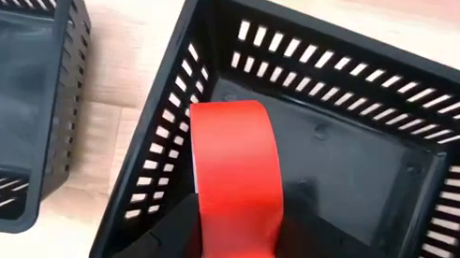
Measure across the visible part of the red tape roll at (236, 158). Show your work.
Physical size ≈ 2.4 cm
Edge pixels: (198, 186), (280, 178)
Apparent size = √((280 - 198)² + (186 - 178)²) = 82 px
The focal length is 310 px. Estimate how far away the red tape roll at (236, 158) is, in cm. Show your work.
Depth = focal length × physical size / apparent size = 310 × 2.4 / 82 = 9.1 cm
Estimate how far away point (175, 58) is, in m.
0.11
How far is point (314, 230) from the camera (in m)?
0.08
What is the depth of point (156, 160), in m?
0.13
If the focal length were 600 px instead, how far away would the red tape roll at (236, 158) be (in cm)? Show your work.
Depth = focal length × physical size / apparent size = 600 × 2.4 / 82 = 17.6 cm
